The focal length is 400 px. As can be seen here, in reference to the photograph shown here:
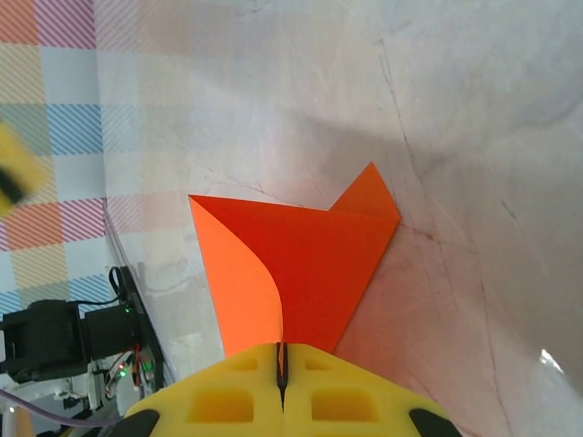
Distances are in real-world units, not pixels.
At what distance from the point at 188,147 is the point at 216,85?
67 millimetres

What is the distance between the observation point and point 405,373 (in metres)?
0.124

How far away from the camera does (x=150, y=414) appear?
0.062m

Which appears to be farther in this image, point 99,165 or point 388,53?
point 99,165

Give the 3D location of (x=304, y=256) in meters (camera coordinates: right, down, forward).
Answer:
(0.004, 0.011, 0.110)

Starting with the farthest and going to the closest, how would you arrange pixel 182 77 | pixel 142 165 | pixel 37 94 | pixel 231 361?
pixel 37 94 → pixel 142 165 → pixel 182 77 → pixel 231 361

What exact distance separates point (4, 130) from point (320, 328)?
16.0 cm

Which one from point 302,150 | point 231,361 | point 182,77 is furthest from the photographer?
point 182,77

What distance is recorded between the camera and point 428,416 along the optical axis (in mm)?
62

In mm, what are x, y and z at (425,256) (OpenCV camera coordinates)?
(37, 11, 112)

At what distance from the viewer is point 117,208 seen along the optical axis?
0.588 metres

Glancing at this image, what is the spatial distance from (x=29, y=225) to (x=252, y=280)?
2.392 feet

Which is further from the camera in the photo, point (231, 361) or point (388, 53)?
point (388, 53)

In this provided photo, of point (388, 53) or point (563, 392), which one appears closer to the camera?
point (563, 392)

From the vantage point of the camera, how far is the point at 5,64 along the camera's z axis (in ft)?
1.874

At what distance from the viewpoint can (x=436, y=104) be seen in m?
0.103

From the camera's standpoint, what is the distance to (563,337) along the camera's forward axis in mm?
84

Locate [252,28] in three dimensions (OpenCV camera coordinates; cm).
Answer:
(-1.8, -8.6, 17.8)

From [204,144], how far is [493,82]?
7.34 inches

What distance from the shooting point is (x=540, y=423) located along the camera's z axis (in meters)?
0.091

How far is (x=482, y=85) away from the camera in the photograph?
0.301 feet

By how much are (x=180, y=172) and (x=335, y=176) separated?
184 millimetres

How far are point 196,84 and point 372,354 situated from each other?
0.191 metres
